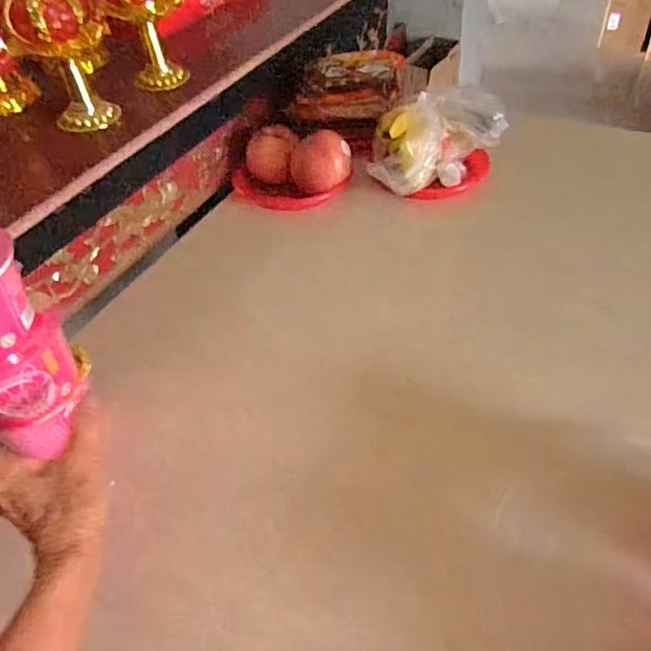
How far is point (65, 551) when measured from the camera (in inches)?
14.05

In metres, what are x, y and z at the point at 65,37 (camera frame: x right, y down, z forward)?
(-0.248, -0.275, 0.538)

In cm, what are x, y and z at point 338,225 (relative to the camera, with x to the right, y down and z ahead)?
(1.6, -13.0, 73.1)

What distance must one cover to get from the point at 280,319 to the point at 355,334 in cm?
9.4

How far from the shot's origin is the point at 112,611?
1.329ft

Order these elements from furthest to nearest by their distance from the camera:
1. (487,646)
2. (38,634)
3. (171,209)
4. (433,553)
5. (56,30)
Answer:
(171,209), (56,30), (433,553), (487,646), (38,634)

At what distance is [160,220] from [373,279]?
0.907 feet

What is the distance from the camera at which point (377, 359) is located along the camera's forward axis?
57.6 cm

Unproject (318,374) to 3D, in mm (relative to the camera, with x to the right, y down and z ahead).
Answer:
(-7, 49, 570)

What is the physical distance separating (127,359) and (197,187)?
0.272 m

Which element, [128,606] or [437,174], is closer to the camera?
[128,606]

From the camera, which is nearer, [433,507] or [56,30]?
[433,507]

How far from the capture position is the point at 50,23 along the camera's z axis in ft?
1.729

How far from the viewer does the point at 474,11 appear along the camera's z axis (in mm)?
2217

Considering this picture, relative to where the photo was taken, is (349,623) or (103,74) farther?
(103,74)

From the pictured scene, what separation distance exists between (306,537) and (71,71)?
0.513 meters

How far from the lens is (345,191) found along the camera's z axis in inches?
30.25

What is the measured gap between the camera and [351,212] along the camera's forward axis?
0.742 metres

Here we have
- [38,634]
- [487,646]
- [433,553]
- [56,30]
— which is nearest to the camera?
[38,634]

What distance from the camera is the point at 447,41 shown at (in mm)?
2052

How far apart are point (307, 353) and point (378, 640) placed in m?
0.281

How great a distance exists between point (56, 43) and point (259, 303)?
1.084ft

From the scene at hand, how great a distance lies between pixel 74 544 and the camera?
361mm
